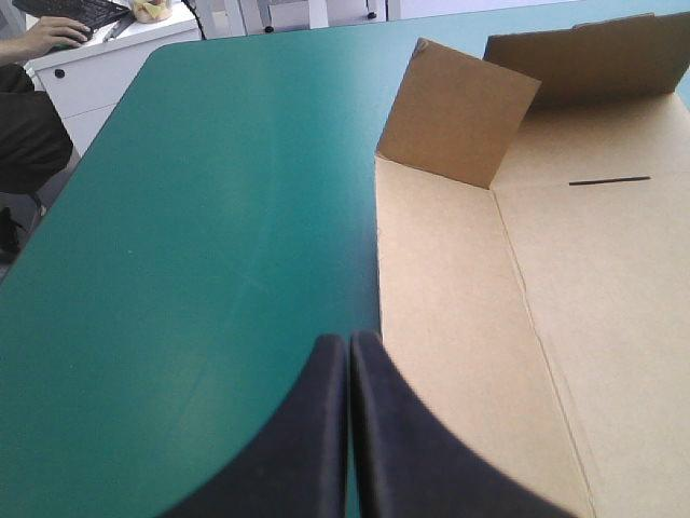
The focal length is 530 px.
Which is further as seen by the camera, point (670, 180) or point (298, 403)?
point (670, 180)

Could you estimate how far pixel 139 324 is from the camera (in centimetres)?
34.8

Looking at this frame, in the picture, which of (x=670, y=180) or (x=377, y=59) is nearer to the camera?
(x=670, y=180)

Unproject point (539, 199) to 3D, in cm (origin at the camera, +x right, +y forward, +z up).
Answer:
(14.6, 39.4, 2.5)

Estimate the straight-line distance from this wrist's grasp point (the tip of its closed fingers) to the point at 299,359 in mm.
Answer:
202

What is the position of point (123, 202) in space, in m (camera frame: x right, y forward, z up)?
(-0.182, 0.449, 0.025)

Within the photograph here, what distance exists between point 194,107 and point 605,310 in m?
0.43

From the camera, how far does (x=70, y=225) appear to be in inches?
17.08

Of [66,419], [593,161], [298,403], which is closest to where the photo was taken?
[298,403]

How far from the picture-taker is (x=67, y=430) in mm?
298

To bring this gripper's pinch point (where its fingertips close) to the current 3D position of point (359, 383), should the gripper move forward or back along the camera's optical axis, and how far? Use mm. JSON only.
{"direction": "back", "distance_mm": 26}

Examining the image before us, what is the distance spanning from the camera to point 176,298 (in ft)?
1.19

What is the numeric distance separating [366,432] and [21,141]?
51.32 inches

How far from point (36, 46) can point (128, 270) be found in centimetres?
102.8

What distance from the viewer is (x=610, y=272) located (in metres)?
0.34

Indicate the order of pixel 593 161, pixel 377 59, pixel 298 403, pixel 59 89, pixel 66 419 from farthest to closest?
pixel 59 89 > pixel 377 59 > pixel 593 161 > pixel 66 419 > pixel 298 403

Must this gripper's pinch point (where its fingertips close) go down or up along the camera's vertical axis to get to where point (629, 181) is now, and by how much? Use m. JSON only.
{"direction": "up", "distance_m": 0.069}

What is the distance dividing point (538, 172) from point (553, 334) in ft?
0.49

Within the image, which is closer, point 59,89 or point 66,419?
point 66,419

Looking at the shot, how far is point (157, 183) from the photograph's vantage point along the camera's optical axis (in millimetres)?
463

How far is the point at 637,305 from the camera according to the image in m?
0.32

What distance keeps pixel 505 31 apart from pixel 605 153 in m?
0.25

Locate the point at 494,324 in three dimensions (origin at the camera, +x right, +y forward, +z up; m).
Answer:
(0.091, 0.318, -0.055)

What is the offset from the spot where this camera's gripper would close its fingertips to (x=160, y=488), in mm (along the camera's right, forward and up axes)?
(-92, 149, -96)

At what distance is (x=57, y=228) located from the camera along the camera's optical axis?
17.01 inches

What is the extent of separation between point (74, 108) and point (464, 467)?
142.1 cm

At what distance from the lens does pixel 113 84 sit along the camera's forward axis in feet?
4.22
